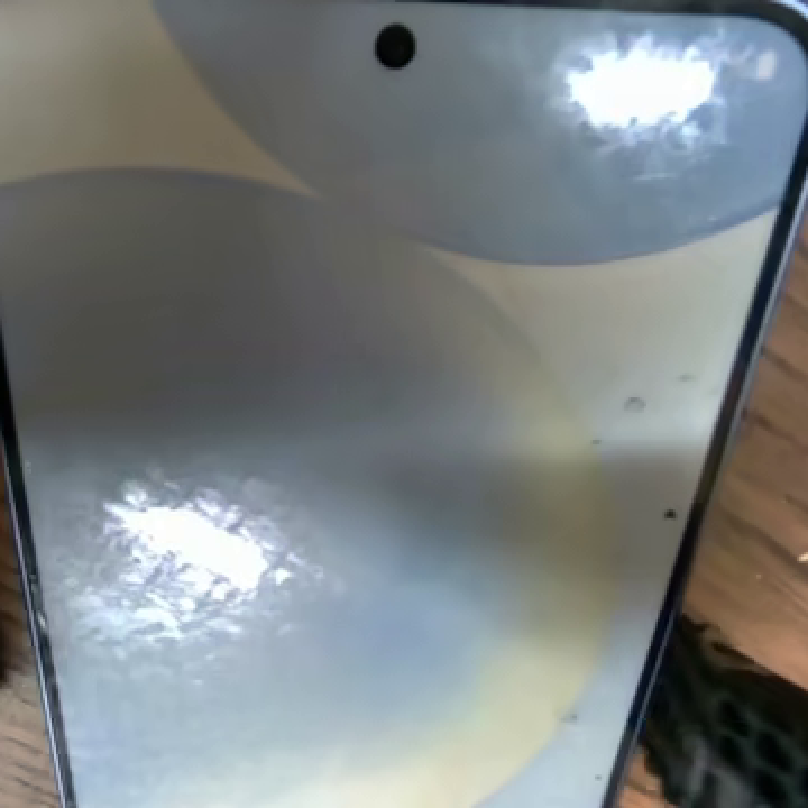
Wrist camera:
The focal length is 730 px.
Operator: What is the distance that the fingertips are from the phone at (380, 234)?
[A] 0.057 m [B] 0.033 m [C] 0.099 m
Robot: [A] 0.057 m
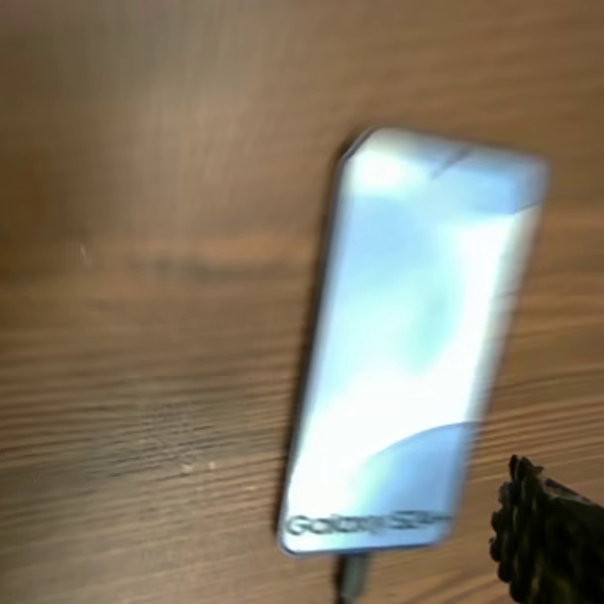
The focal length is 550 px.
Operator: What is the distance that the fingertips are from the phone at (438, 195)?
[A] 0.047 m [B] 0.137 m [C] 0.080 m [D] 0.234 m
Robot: [B] 0.137 m
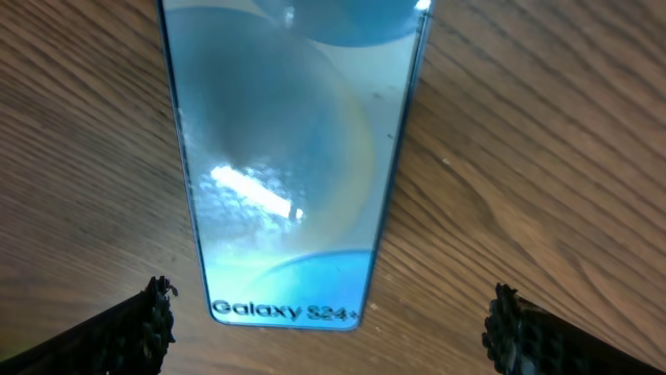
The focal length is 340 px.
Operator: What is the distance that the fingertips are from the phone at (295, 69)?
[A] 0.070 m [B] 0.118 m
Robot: [A] 0.070 m
